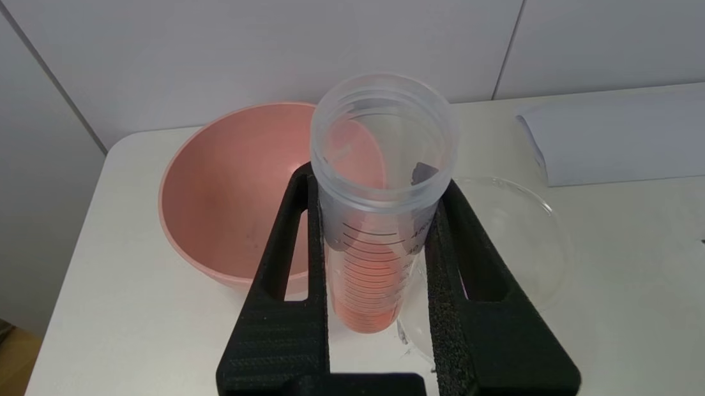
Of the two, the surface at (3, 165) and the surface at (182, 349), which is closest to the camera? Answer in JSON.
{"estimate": "surface at (182, 349)"}
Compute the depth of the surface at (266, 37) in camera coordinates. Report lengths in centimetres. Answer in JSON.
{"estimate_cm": 33.5}
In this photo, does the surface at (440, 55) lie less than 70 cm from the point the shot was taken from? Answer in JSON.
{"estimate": true}
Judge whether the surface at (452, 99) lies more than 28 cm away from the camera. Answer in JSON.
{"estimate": true}
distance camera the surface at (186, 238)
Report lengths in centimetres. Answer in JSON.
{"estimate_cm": 26.6}
